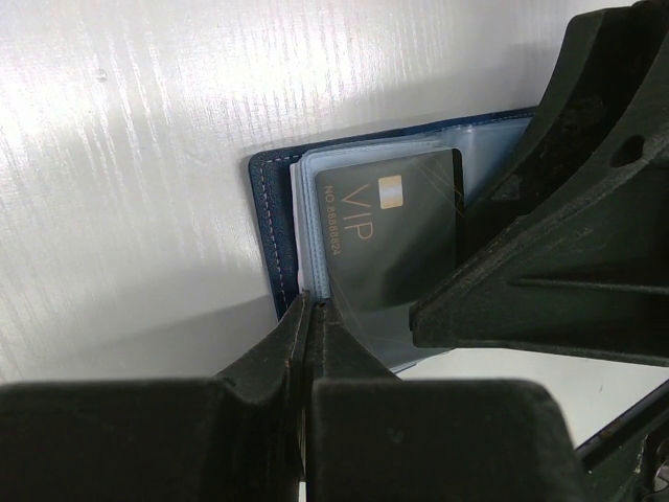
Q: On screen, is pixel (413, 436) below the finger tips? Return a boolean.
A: true
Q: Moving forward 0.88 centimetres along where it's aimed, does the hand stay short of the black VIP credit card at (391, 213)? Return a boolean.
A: true
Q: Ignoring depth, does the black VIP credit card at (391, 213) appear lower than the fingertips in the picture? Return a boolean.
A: false
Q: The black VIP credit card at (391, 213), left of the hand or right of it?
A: right
